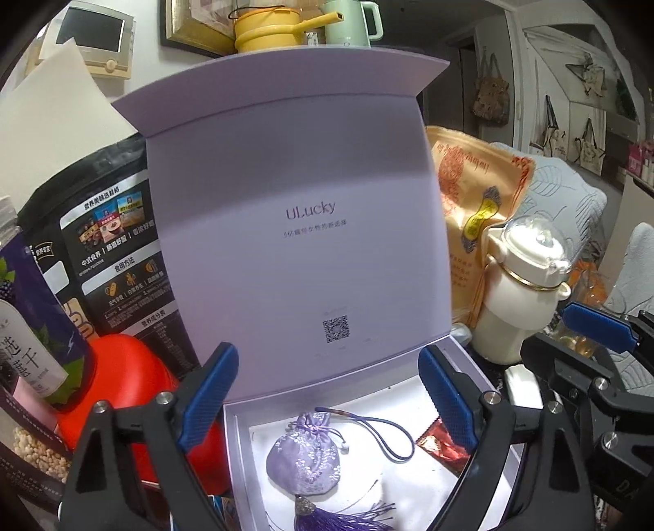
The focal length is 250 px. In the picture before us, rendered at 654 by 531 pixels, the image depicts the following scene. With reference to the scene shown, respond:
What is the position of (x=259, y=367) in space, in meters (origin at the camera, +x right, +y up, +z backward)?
(-0.051, -0.070, -0.181)

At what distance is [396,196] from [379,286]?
0.231ft

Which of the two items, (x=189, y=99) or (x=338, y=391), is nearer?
(x=189, y=99)

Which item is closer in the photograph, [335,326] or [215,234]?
[215,234]

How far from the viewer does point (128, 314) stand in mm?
145

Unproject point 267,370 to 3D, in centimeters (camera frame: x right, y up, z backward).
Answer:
(-4.5, -7.3, -18.3)

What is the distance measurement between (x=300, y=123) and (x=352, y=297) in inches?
5.24

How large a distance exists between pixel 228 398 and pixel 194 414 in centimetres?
12.8

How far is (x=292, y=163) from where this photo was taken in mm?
158

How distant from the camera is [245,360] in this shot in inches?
6.98

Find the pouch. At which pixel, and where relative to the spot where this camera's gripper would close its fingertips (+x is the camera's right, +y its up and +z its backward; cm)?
[303,456], offset (-1.7, -10.8, -3.0)

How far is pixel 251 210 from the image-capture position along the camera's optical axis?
159mm

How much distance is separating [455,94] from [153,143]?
10.629ft

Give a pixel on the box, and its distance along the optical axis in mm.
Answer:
(235, 458), 150 mm

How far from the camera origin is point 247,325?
0.565ft

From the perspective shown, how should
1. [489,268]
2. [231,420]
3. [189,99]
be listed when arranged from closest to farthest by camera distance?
[189,99]
[231,420]
[489,268]

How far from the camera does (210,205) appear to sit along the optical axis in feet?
0.498

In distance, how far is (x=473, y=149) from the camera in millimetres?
177

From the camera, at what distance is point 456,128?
2.317 m
